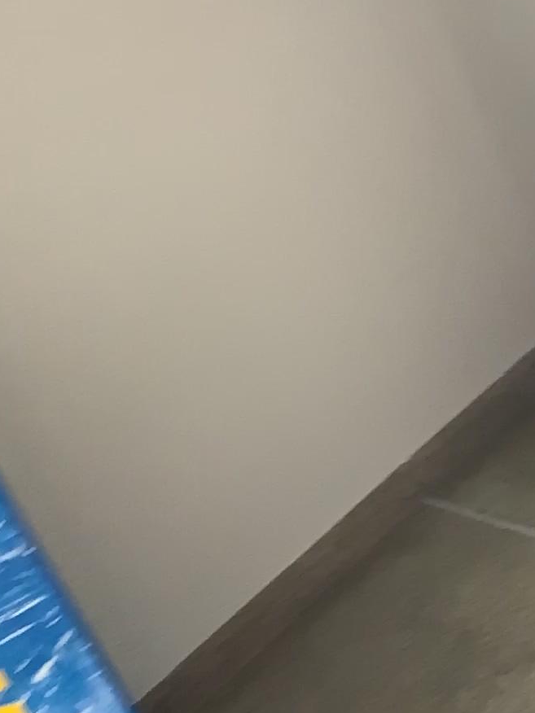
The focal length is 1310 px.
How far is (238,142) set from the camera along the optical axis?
2.37m

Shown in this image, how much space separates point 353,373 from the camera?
257 cm

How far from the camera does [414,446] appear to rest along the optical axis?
8.75 feet

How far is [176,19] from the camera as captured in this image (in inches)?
89.2

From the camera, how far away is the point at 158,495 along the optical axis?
2.36 metres

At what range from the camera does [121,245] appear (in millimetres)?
2264

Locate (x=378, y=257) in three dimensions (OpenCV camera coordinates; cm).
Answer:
(22, -20, 258)

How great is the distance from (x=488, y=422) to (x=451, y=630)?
1.96 feet

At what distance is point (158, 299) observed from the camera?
2316 mm

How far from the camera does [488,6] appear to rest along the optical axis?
8.60 feet

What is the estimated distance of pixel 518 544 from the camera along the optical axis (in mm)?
2376

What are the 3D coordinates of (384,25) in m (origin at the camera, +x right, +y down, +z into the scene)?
(0.23, -0.65, 2.53)

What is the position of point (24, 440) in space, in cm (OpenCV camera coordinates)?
(-40, 14, 220)
